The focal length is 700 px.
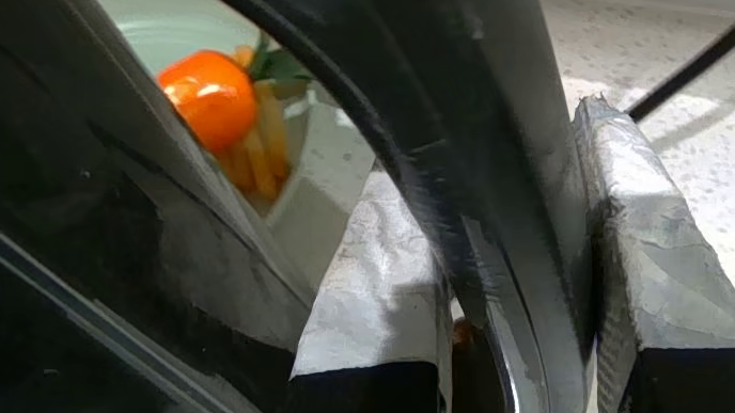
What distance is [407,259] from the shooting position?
0.304ft

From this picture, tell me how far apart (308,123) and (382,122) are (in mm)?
276

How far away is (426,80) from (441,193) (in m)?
0.01

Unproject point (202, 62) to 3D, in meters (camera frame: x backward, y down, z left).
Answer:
(-0.318, -0.065, 0.073)

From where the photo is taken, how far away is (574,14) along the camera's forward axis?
33.2cm

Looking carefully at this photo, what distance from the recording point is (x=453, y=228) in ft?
0.27

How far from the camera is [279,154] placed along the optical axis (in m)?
0.33

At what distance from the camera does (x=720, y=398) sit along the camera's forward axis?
2.68 inches

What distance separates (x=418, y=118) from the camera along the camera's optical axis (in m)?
0.07

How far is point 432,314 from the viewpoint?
0.280 feet

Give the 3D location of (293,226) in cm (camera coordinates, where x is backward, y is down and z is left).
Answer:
(-31.8, 0.9, 3.2)

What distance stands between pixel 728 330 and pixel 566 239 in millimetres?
22

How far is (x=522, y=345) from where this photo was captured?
0.10 meters

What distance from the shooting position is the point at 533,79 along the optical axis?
7.6 cm

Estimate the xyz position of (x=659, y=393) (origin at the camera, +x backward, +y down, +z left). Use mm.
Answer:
(-69, 19, -30)

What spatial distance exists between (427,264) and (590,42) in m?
0.29

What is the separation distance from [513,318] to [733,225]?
0.836 ft
